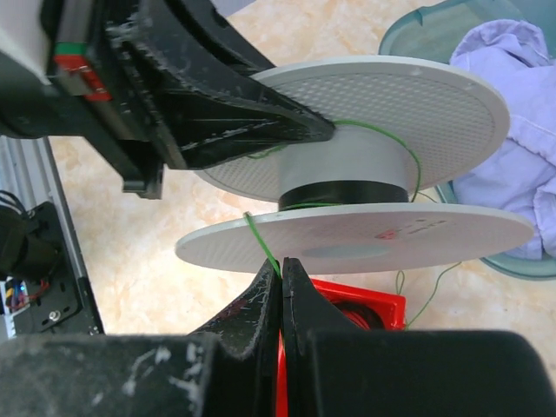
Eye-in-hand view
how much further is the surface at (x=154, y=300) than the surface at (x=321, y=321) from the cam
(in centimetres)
43.8 cm.
